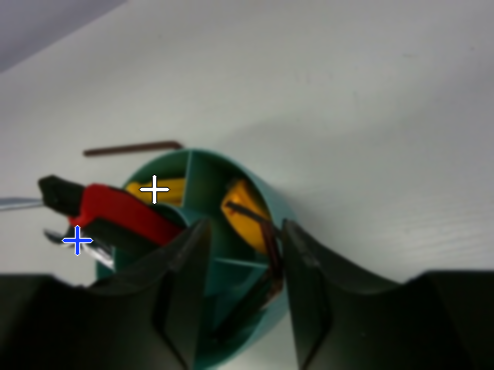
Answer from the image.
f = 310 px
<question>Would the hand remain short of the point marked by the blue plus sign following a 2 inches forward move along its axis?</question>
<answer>No.</answer>
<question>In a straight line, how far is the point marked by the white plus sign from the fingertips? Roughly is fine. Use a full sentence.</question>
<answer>From the end effector fingertips to the point marked by the white plus sign it is 4 inches.</answer>
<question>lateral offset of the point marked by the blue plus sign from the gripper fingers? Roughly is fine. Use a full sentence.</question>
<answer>With respect to the gripper tips, the lateral displacement of the point marked by the blue plus sign is 5 inches to the left.</answer>
